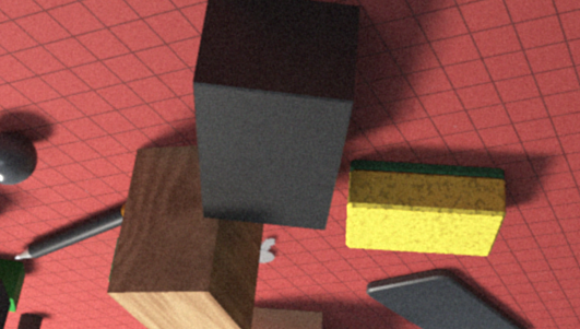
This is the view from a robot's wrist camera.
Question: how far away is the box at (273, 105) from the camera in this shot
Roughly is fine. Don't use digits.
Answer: thirty-four centimetres

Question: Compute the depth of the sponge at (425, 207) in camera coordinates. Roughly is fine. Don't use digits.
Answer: forty-five centimetres

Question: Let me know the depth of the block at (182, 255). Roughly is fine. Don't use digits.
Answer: forty-four centimetres

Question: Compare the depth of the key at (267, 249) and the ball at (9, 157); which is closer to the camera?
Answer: the ball

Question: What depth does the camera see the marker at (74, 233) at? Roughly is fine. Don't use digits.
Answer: fifty-seven centimetres

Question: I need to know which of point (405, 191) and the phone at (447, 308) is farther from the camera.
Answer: the phone at (447, 308)

